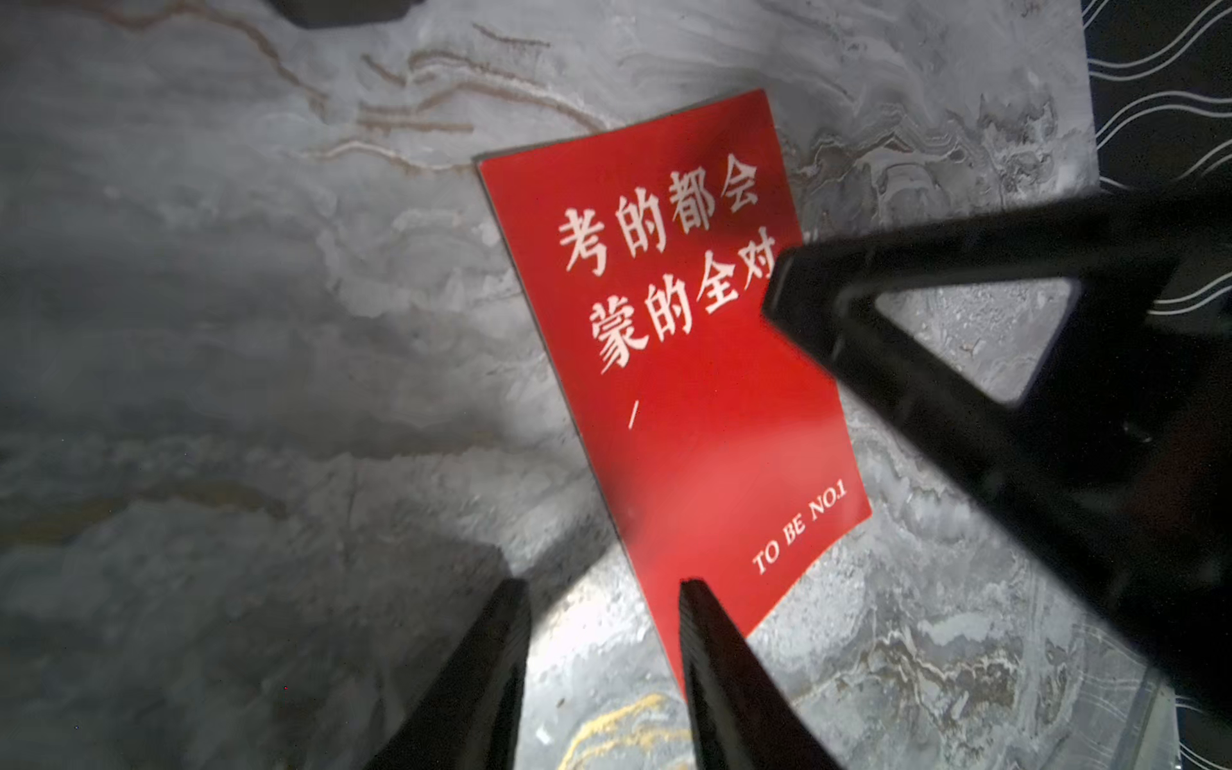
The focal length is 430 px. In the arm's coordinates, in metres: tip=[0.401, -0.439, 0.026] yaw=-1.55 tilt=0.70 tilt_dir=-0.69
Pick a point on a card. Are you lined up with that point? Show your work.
Card: pixel (694, 373)
Spot straight below the gripper: (581, 583)
Error right in the image ≈ 0.034 m
Error up in the image ≈ 0.048 m
Image right, in the arm's axes = (cos(yaw), sin(yaw)) = (cos(-1.55), sin(-1.55)) = (0.021, -1.000)
Image up, in the arm's axes = (-sin(yaw), cos(yaw)) = (1.000, 0.021)
Move = error right · image right + error up · image up = 0.034 · (0.021, -1.000) + 0.048 · (1.000, 0.021) = (0.049, -0.033) m
Target = tip + move = (0.401, -0.439) + (0.049, -0.033) = (0.450, -0.472) m
Length of the move = √(0.049² + (-0.033)²) = 0.059 m
Lined up (within 0.02 m)? 0.059 ≥ 0.02, so no
